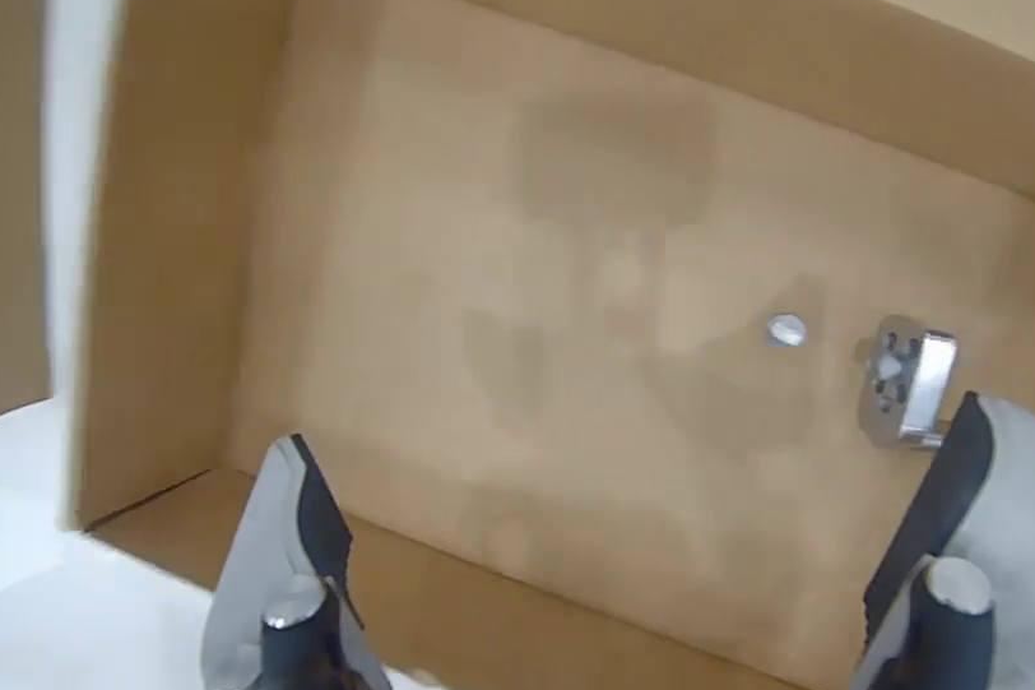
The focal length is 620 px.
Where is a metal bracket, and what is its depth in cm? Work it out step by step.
Pixel: (908, 380)
Edges: (894, 447), (919, 325)
Span in the image = sqrt((919 - 894)^2 + (447 - 325)^2) = 125 px
True span: about 4.1 cm
Depth = focal length * true span / span in the image = 620 * 4.1 / 125 = 20.3 cm
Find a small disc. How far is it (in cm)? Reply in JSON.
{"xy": [785, 329], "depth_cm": 21.4}
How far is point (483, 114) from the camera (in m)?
0.210
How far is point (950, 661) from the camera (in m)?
0.072
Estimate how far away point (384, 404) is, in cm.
23.8
